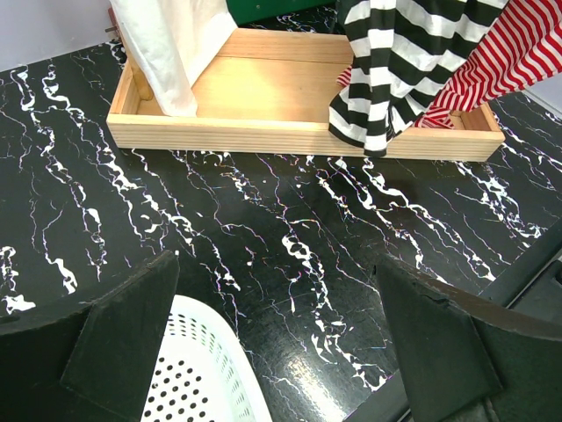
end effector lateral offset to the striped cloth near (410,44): Right by 132 mm.
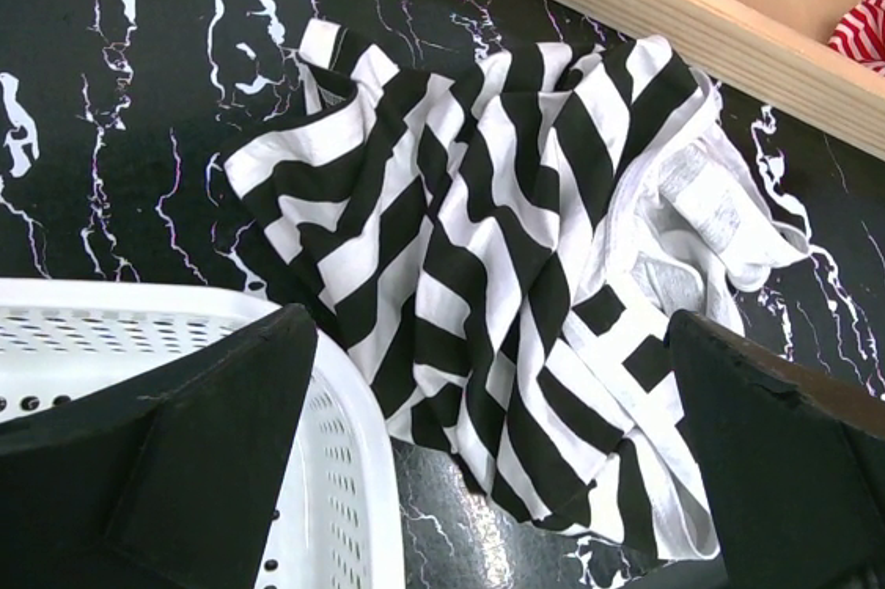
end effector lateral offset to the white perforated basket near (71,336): Left by 165 mm.
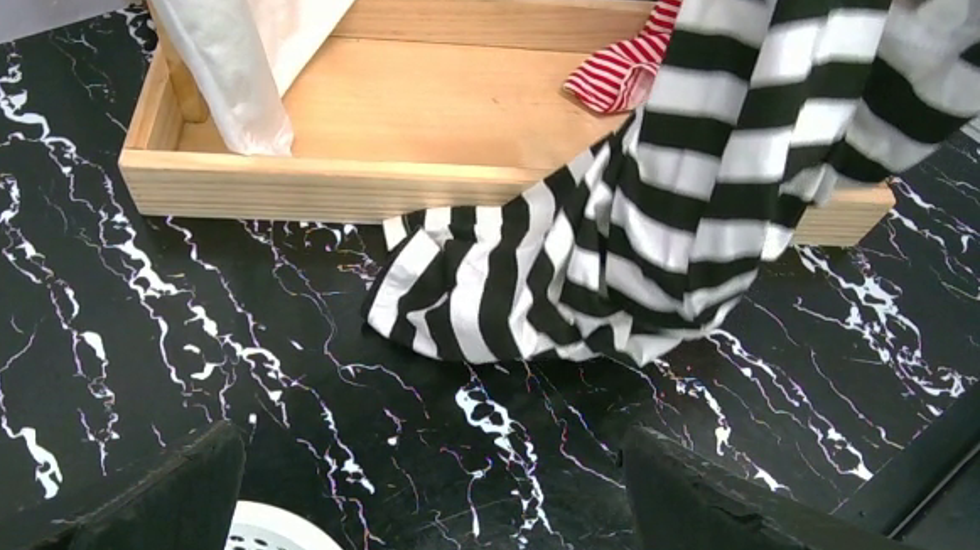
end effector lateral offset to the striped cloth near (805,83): Right by 145 mm.
